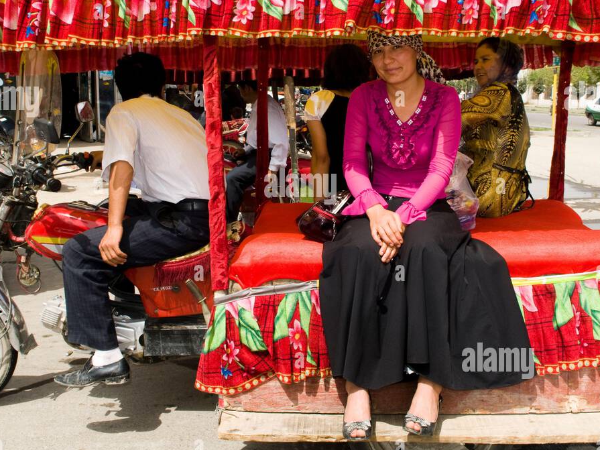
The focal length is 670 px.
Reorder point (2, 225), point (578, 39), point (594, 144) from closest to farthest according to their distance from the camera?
point (578, 39) → point (2, 225) → point (594, 144)

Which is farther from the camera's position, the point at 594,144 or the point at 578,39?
the point at 594,144

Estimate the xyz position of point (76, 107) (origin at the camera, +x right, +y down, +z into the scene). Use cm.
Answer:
(-112, -59, 338)

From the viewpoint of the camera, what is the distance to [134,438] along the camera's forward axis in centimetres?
348

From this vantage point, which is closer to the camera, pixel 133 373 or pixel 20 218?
pixel 20 218

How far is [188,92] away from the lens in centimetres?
851

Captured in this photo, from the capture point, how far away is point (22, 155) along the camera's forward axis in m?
3.66

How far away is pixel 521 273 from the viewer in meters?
2.90

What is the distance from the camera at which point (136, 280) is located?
11.1 ft

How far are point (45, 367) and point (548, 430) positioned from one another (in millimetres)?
3106

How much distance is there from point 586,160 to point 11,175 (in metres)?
14.9

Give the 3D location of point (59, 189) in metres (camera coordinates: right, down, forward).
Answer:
(-1.27, -0.19, 3.53)

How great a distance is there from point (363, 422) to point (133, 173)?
1605 mm

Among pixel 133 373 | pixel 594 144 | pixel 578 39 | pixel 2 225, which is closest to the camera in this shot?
pixel 578 39

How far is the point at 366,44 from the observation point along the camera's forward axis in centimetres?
455

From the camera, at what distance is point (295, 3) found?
2661mm

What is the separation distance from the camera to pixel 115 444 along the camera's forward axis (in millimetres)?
3416

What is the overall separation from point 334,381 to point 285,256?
58 centimetres

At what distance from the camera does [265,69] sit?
475 centimetres

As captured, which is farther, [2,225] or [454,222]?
[2,225]

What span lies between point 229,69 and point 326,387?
3.27m

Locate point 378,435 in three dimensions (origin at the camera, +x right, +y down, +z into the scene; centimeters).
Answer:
(31, 84, 269)

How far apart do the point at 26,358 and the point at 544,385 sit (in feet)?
10.8
